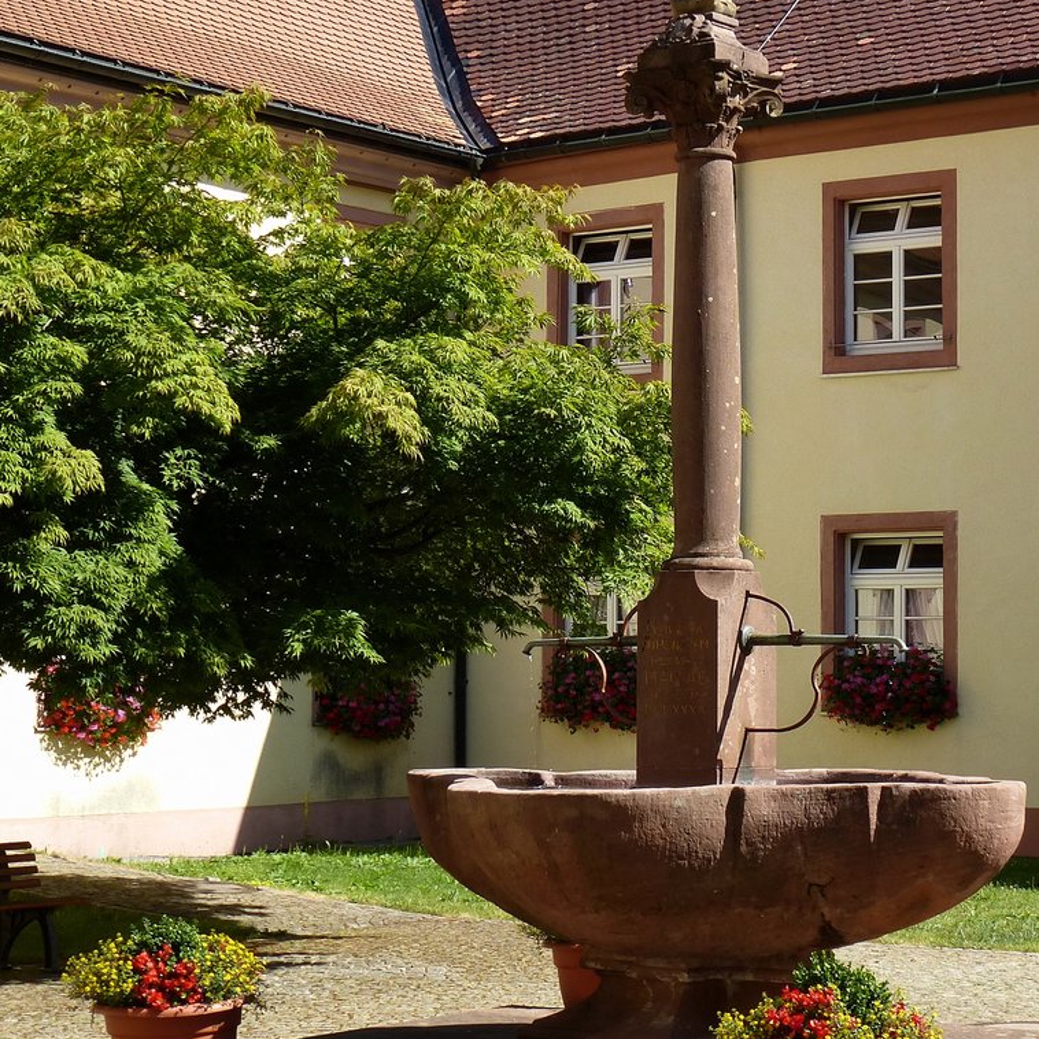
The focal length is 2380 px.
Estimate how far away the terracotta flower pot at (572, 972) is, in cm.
970.3
